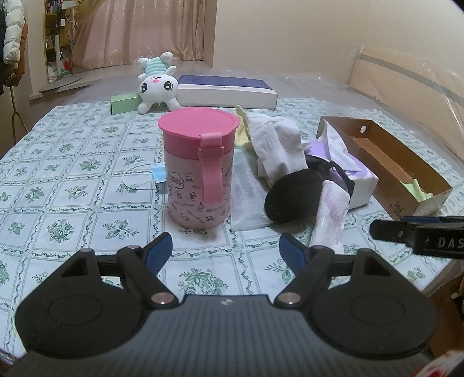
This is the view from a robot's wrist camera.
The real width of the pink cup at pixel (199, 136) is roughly 77 mm.
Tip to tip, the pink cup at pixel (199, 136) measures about 155 mm.
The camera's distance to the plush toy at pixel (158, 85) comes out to 558 mm.
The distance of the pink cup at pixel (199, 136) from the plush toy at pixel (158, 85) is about 463 mm.
